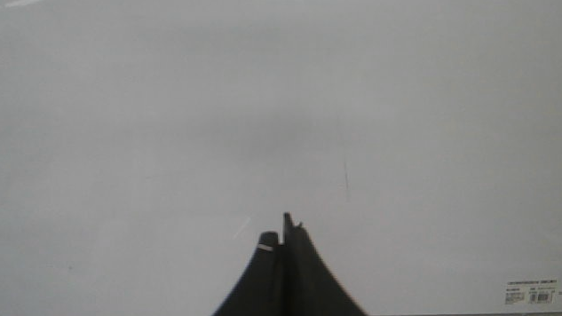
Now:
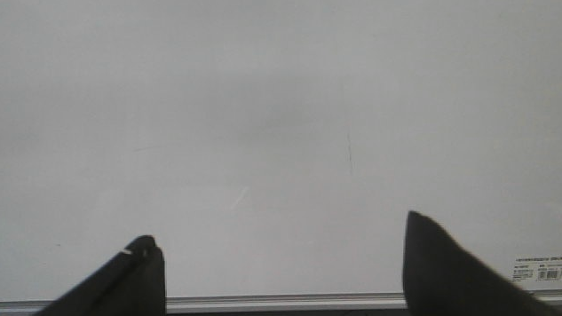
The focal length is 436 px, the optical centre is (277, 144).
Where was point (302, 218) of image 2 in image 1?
hidden
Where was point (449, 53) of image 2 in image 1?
[434, 88]
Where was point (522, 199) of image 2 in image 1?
[509, 223]
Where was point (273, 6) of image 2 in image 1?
[273, 48]
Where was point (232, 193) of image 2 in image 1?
[235, 219]
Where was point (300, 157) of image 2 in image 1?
[299, 185]
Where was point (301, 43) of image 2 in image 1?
[299, 80]
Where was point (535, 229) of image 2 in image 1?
[524, 253]
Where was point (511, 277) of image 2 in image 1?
[502, 300]
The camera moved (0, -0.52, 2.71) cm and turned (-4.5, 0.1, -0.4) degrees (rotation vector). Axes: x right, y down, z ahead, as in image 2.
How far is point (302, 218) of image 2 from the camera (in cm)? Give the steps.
Match in image 1: hidden, so can't triangulate
Depth by eye ≈ 38.8 cm
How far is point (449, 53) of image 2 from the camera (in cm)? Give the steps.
Match in image 1: (434, 88)
Lens distortion: small
Without the rotation = (434, 88) rotated by (4.5, -0.1, 0.4) degrees = (436, 54)
Parallax in x = 436 - 449 = -13 px
Pixels from centre = 436 - 277 = 159 px
Depth = (focal length * move right - pixels from centre * move ahead) / parallax = (436 * 0 - 159 * 2.71) / (-13) = (0 - 430.89) / (-13) = -430.89 / (-13) = 33.1 cm
